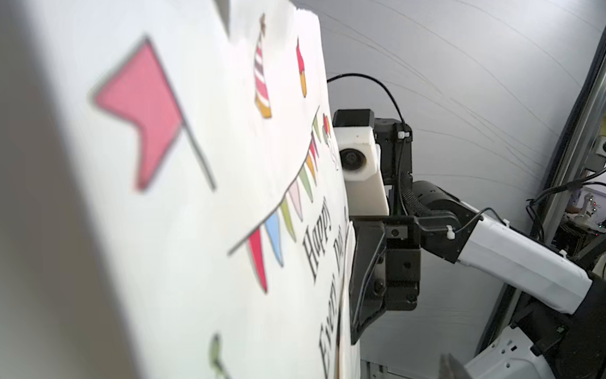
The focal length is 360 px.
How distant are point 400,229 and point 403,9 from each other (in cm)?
49.9

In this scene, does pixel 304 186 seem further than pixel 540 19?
No

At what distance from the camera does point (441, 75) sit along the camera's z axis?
2.099ft

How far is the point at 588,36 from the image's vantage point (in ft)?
1.915

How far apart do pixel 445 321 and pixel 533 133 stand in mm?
414

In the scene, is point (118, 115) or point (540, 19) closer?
point (118, 115)

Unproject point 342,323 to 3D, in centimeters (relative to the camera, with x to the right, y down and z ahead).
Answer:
(1.9, 5.5, 15.9)

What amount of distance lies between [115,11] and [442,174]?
70.6 cm

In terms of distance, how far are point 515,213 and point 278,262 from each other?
740 millimetres

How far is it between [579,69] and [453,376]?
2.499 feet

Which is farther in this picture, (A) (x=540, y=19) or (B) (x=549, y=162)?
(B) (x=549, y=162)

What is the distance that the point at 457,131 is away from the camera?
0.658 m

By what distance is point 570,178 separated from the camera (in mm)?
622

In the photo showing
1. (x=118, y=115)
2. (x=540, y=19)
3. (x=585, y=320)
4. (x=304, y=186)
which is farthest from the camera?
(x=540, y=19)

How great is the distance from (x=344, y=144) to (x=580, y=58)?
0.644 m

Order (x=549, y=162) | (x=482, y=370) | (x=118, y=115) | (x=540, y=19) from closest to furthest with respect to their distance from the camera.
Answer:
(x=118, y=115)
(x=482, y=370)
(x=540, y=19)
(x=549, y=162)

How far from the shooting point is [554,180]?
63.6 cm

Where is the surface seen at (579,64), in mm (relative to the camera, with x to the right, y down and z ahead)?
(528, -224, 597)

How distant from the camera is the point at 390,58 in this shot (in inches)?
25.48

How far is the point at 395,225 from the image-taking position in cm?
27.8

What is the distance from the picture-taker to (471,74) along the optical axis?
631mm

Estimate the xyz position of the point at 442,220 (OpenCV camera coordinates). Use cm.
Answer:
(13.3, 2.7, 32.2)

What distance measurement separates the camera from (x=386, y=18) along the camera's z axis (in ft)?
2.075
